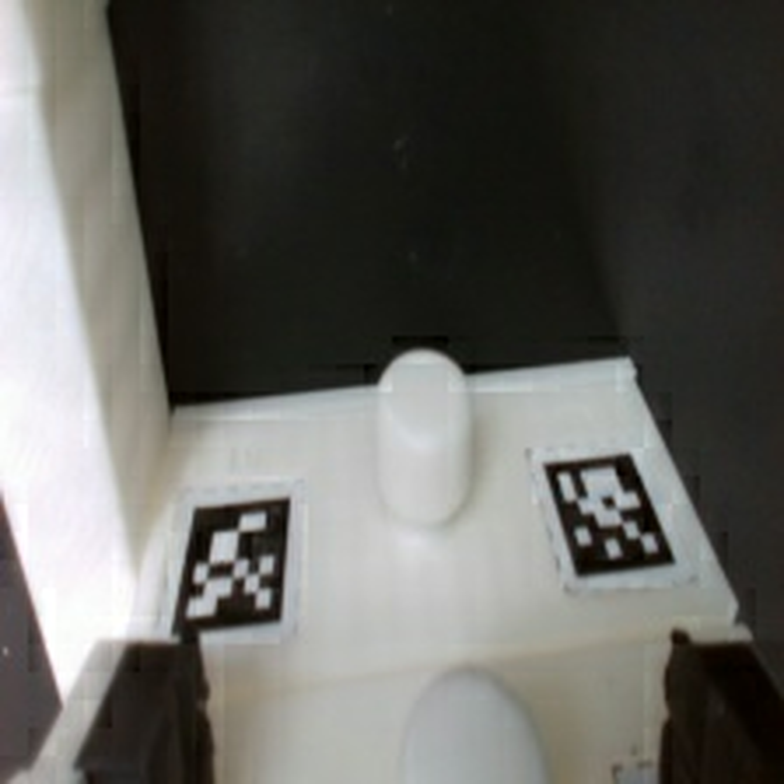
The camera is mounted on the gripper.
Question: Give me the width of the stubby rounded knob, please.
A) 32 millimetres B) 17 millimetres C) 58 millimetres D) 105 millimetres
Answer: B

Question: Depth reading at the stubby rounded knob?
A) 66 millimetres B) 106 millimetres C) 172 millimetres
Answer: B

